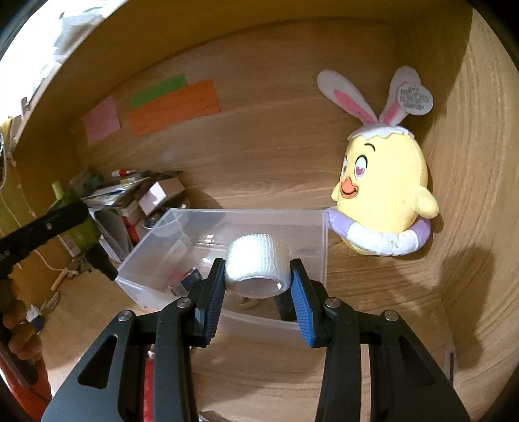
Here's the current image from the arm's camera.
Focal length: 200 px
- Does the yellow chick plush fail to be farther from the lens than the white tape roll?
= no
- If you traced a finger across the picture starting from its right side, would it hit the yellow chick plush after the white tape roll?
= no
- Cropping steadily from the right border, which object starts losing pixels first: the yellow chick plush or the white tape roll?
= the yellow chick plush
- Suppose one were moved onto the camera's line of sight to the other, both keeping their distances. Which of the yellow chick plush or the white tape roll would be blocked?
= the yellow chick plush
